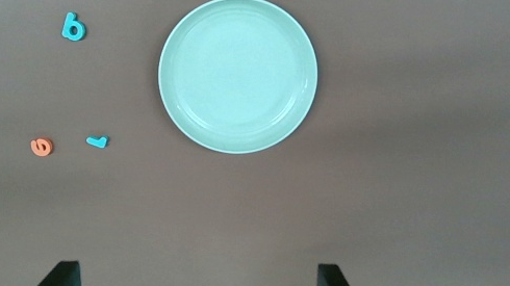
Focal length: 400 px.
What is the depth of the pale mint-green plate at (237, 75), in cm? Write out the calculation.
Real size ≈ 19.8 cm
Opposite edges: (158, 75), (316, 75)
Size in the image = 316 - 158 = 158 px
Distance from the camera = focal length * real size / size in the image = 400 * 19.8 / 158 = 50.1 cm
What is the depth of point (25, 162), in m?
0.562
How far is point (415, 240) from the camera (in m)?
0.604
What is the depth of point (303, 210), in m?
0.587
